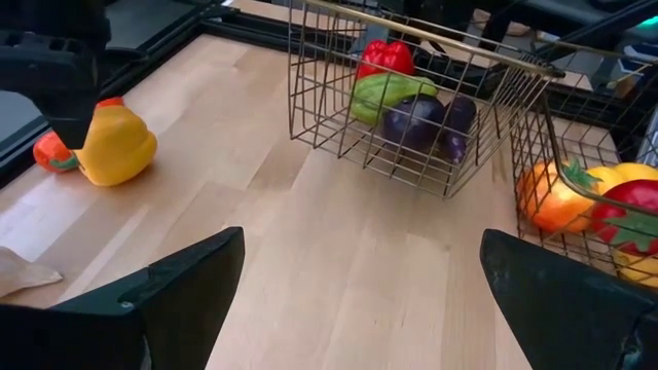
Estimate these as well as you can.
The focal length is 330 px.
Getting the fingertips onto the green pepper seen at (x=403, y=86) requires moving 6.4 cm right, 3.6 cm up and 26.7 cm forward.
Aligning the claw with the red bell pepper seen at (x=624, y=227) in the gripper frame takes 26.5 cm right and 8.6 cm down.
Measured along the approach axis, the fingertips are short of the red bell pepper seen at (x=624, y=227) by 18.4 cm.
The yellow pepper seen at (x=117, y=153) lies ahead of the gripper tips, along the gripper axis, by 23.5 cm.
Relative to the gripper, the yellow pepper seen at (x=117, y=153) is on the left.
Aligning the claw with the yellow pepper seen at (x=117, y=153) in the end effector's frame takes 23.2 cm left and 2.8 cm down.
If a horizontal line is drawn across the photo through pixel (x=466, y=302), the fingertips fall above it.
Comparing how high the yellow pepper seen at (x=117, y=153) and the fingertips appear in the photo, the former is higher.
